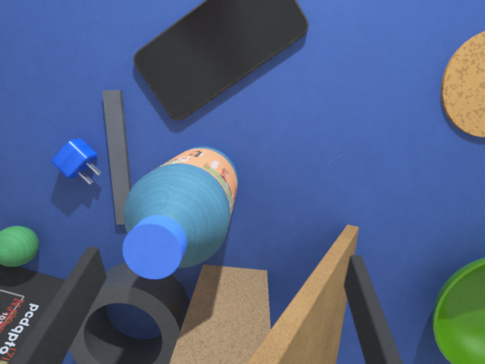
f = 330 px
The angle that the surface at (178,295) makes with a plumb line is 0 deg.
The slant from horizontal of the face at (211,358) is 90 deg.
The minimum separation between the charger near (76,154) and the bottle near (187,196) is 6.3cm.
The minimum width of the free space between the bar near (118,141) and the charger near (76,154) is 0.8cm.
